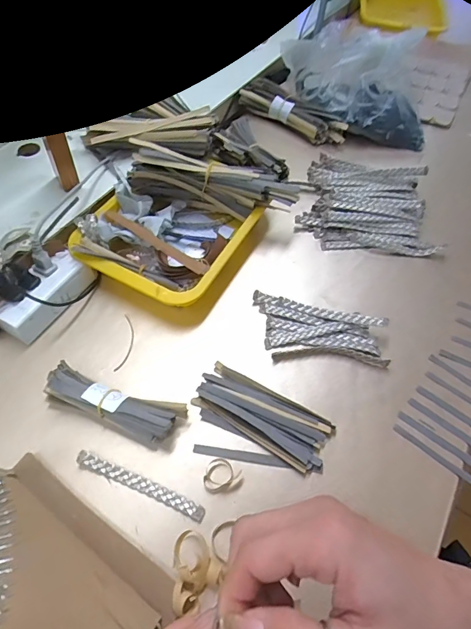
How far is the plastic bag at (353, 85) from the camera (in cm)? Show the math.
Edges: (280, 45), (418, 45)
Actual size ≈ 23.6 cm
Size in the image = 418 - 280 = 138 px
Focal length ≈ 410 px
Depth = focal length × actual size / size in the image = 410 × 23.6 / 138 = 70.1 cm
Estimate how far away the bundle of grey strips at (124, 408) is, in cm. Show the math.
Edges: (46, 382), (174, 428)
Actual size ≈ 14.4 cm
Size in the image = √((174 - 46)² + (428 - 382)²) = 136 px
Depth = focal length × actual size / size in the image = 410 × 14.4 / 136 = 43.4 cm
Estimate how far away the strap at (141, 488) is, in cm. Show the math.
Edges: (77, 456), (204, 515)
Actual size ≈ 13.9 cm
Size in the image = √((204 - 77)² + (515 - 456)²) = 140 px
Depth = focal length × actual size / size in the image = 410 × 13.9 / 140 = 40.7 cm
